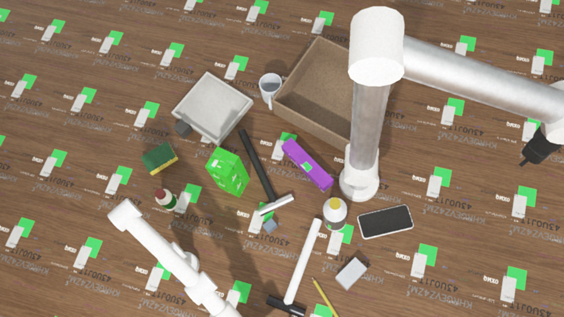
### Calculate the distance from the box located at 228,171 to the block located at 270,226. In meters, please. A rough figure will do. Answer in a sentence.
That's roughly 0.2 m.

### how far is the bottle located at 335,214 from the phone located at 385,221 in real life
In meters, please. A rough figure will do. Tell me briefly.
Somewhere around 0.2 m.

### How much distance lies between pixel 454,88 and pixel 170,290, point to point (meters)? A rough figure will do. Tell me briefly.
Best guess: 1.0 m.

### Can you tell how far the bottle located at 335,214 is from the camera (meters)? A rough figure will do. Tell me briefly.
Close to 1.3 m.

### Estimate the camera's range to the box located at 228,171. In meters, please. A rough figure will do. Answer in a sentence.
The camera is 1.3 m from the box located at 228,171.

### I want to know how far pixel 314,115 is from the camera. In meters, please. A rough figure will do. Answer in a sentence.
Pixel 314,115 sits about 1.6 m away.

